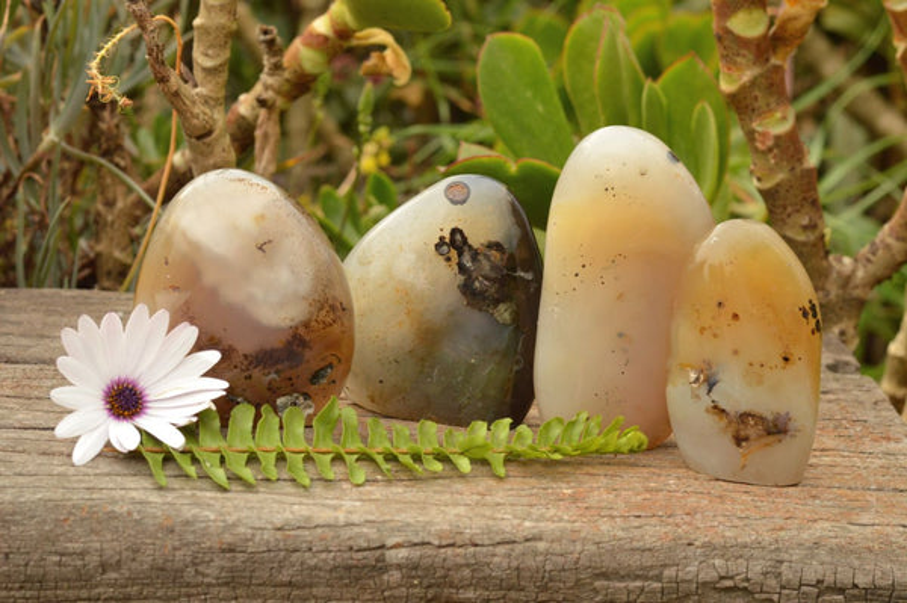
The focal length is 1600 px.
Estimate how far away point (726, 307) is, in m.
0.529
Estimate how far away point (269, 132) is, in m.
0.707
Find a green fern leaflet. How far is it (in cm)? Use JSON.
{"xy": [375, 443], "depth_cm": 53.0}
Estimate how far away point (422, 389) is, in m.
0.578
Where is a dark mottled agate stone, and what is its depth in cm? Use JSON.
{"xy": [448, 306], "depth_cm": 57.1}
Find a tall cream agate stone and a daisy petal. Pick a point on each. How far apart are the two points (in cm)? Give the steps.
Tall cream agate stone: at (614, 277), depth: about 54.6 cm
Daisy petal: at (186, 387), depth: about 52.5 cm
Offset in the image plane: about 14.7 cm
Depth offset = 54.6 - 52.5 = 2.1 cm
Total distance = sqrt(offset in the image plane^2 + depth offset^2) = sqrt(14.7^2 + 2.1^2) = 14.8 cm
